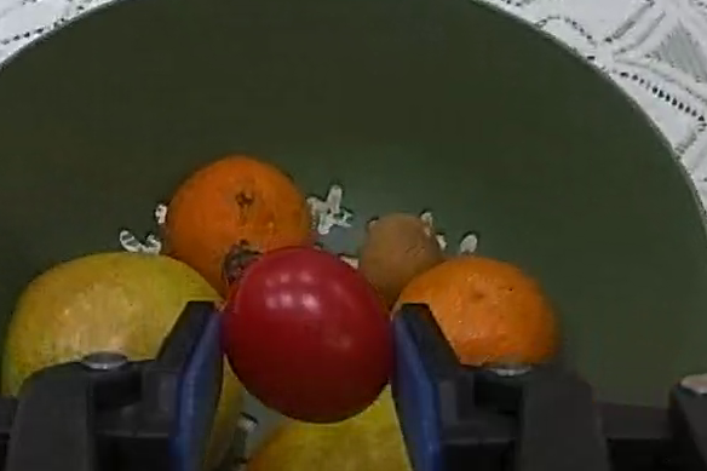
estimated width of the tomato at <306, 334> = 1.2 inches
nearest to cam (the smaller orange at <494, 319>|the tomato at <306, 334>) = the tomato
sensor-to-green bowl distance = 11.1 inches
